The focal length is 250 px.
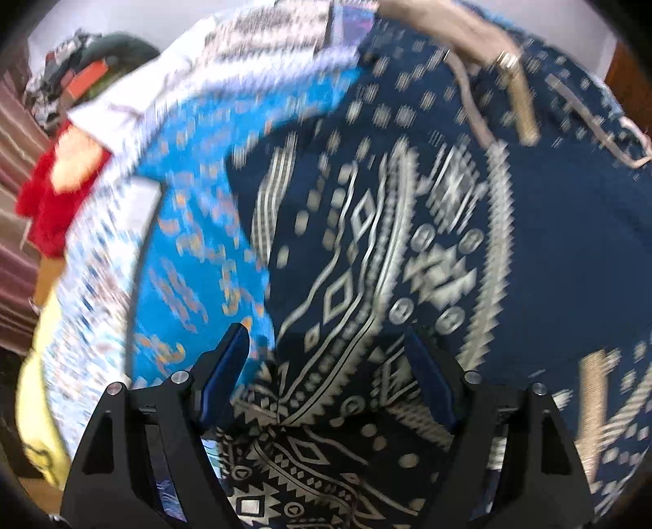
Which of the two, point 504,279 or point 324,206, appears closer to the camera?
point 504,279

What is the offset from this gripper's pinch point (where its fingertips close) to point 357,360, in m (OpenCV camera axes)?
(0.016, 0.012, -0.017)

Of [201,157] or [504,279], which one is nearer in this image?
[504,279]

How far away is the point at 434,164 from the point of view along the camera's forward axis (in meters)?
0.131

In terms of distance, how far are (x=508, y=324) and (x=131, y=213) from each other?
0.222 meters

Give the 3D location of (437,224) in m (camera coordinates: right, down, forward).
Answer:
(0.059, -0.020, 0.123)

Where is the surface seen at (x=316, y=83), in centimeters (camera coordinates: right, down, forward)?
(-0.8, -15.3, 17.5)

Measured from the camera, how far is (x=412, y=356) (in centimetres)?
9.3

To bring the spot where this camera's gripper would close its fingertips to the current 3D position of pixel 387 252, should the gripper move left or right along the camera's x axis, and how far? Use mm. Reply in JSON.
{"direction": "right", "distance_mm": 31}

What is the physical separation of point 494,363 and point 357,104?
0.175 meters

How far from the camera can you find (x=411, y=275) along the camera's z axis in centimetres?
11.8

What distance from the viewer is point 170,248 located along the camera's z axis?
0.127 m

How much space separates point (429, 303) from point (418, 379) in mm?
40

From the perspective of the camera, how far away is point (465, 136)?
13.0 centimetres

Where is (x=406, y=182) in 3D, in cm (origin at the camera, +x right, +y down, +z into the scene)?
(4.6, -4.5, 13.2)

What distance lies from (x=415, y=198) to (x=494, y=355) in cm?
9.1

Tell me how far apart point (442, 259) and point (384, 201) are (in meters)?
0.044

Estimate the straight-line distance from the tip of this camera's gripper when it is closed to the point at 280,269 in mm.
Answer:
40

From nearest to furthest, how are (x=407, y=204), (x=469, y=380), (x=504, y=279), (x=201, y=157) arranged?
1. (x=469, y=380)
2. (x=504, y=279)
3. (x=407, y=204)
4. (x=201, y=157)

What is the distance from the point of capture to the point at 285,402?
0.112m

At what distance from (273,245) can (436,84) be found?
0.161 meters

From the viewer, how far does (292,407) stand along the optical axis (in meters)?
0.111

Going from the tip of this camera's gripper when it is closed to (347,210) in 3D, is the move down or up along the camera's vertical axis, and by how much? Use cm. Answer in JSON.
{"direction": "up", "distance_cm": 6.3}

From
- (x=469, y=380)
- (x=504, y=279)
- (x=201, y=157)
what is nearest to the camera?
(x=469, y=380)

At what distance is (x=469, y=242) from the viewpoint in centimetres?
11.6

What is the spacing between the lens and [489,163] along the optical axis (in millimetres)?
123
